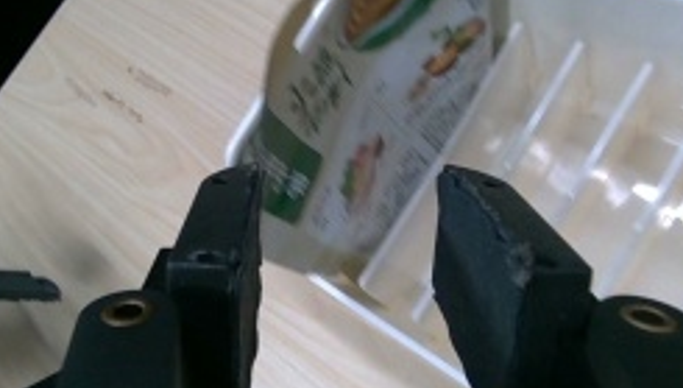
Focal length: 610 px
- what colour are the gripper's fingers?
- black
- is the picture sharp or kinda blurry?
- it's kinda blurry, and the small print on the packaging is hard to read.
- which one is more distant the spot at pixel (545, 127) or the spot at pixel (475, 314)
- The spot at pixel (545, 127)
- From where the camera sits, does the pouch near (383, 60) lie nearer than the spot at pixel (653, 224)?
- Yes
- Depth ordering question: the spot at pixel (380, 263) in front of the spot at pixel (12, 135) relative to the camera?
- Yes
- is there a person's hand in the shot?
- no, no hand in view
